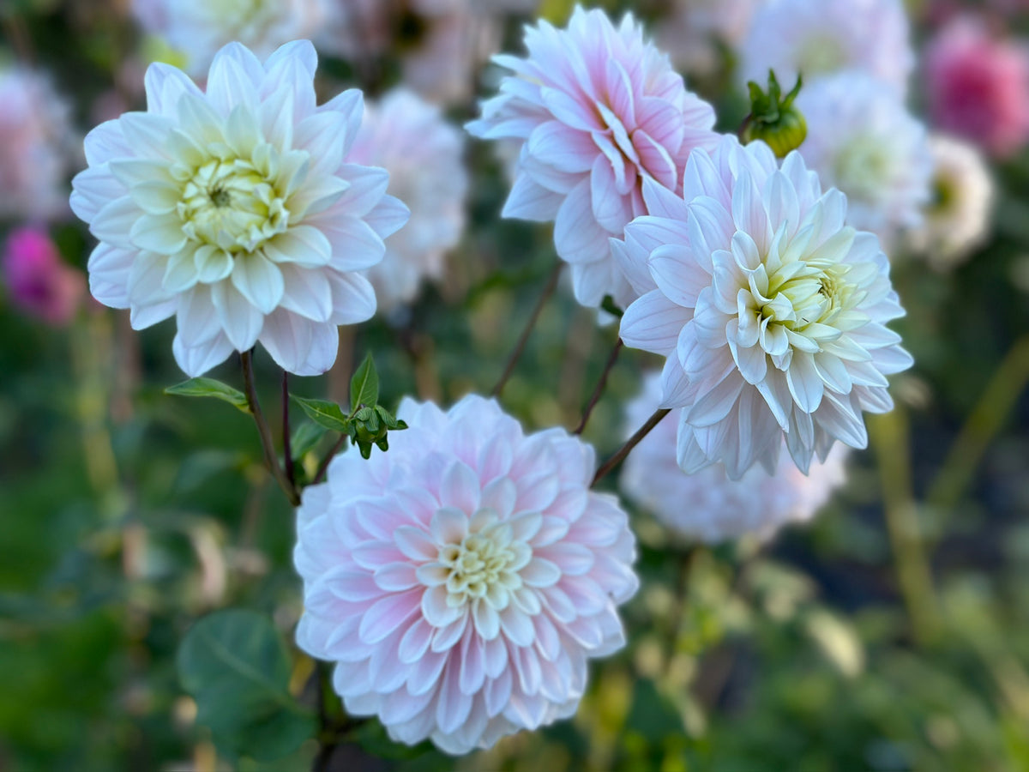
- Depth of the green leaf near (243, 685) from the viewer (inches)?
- About 18.2 inches
